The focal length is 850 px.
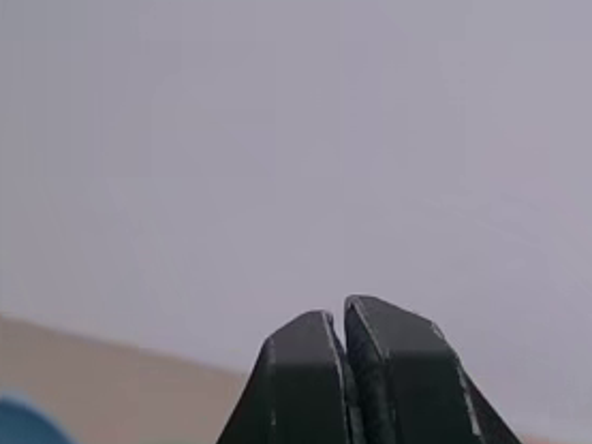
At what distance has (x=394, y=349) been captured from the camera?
0.257 ft

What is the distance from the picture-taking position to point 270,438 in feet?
0.221

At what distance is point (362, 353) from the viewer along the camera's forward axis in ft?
0.269

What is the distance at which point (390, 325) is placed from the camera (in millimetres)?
84

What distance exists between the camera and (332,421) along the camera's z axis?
6.9 centimetres

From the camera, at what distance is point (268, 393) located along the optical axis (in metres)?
0.073
